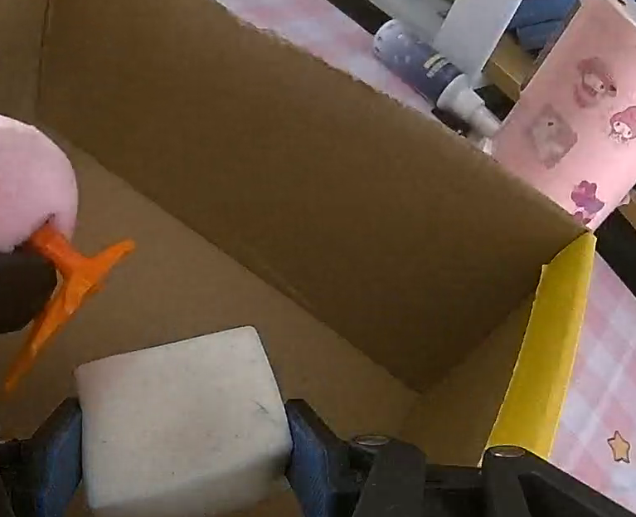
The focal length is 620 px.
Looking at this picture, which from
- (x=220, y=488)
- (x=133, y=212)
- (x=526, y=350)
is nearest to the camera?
(x=220, y=488)

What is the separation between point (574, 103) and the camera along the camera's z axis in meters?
0.29

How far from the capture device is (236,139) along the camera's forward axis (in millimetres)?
234

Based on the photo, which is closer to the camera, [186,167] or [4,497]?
[4,497]

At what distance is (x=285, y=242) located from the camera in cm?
25.4

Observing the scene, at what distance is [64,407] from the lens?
0.405 feet

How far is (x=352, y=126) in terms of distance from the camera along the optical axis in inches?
8.21

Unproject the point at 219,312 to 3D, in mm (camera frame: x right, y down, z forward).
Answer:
(-42, 23, 259)

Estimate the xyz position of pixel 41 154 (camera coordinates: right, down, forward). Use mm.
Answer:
(-57, -22, 119)

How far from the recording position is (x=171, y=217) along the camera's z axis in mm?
278

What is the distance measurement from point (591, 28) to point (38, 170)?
269mm

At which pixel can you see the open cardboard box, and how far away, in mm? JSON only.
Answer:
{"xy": [286, 112], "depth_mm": 217}

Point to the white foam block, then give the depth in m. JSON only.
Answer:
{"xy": [182, 431], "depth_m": 0.124}

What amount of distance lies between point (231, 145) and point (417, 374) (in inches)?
4.83

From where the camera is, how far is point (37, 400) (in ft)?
0.67

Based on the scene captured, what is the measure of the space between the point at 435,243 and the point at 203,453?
12.5cm

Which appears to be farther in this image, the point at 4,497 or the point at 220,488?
the point at 220,488

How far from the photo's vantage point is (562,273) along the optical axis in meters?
0.19

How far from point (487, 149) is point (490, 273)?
15.9 cm
